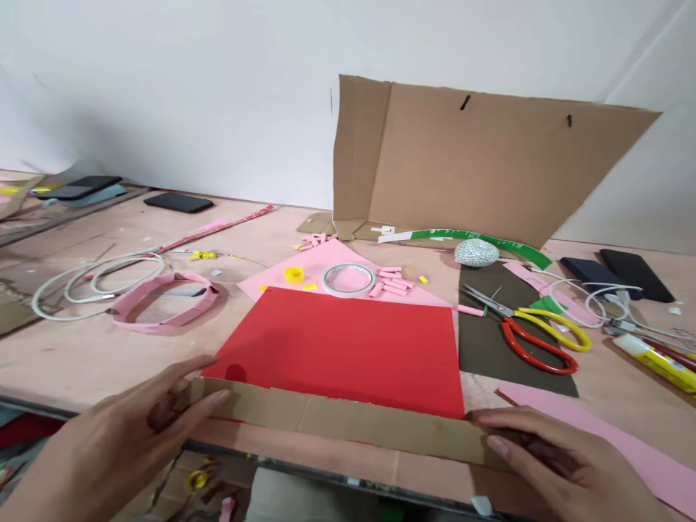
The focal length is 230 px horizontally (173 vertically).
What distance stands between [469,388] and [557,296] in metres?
0.292

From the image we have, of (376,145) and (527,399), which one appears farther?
(376,145)

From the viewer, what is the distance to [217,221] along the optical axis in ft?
1.875

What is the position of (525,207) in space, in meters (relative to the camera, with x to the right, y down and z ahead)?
(0.362, -0.146, 0.433)

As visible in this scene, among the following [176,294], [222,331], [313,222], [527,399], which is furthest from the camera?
[313,222]

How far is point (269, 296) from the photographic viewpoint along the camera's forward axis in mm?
388

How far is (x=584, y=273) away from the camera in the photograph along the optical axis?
407 millimetres

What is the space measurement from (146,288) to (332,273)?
0.948ft

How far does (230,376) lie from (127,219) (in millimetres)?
566

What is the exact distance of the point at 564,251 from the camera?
1.627 ft

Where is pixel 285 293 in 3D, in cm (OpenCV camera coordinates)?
(-10.3, 7.1, 39.4)

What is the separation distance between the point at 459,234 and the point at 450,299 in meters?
0.230

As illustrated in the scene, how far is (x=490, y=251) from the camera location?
1.334 feet

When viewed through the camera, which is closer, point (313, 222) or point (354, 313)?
point (354, 313)

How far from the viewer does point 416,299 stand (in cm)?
36.4

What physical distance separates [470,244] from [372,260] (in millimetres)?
194

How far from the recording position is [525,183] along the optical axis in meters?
0.399

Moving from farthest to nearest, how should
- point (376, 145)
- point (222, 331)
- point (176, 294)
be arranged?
point (376, 145) → point (176, 294) → point (222, 331)

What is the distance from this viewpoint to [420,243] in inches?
19.57

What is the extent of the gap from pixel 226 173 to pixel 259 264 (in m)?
0.466

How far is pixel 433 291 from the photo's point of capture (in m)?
0.387

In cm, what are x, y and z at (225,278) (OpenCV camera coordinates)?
(-21.0, 4.1, 42.0)

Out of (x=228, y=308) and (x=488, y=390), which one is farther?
(x=228, y=308)
